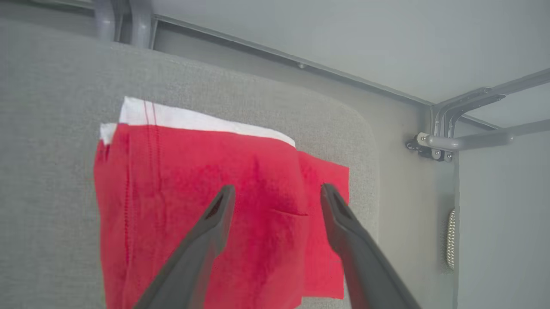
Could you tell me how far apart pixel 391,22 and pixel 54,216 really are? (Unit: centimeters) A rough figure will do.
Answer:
60 cm
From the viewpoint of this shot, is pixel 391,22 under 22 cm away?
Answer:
Nope
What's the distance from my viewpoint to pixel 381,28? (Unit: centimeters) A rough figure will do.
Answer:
44 cm
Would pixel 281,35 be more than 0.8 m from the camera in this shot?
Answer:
Nope
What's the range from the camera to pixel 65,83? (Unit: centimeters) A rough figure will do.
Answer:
19 cm
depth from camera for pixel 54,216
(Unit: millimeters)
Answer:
174 mm
